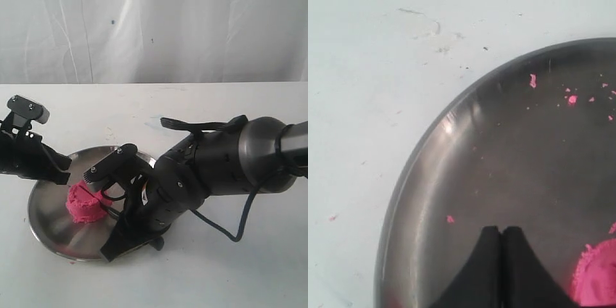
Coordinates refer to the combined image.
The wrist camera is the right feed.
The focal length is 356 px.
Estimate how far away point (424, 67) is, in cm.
22.1
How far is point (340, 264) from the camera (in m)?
0.164
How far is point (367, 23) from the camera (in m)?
0.236
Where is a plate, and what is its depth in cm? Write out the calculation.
Location: (557, 159)
Edges: (514, 59), (572, 270)
Size in pixels = sqrt((572 - 514)^2 + (270 - 59)^2) = 219 px
Physical size ≈ 12.2 cm
Depth = focal length * physical size / size in pixels = 356 * 12.2 / 219 = 19.8 cm
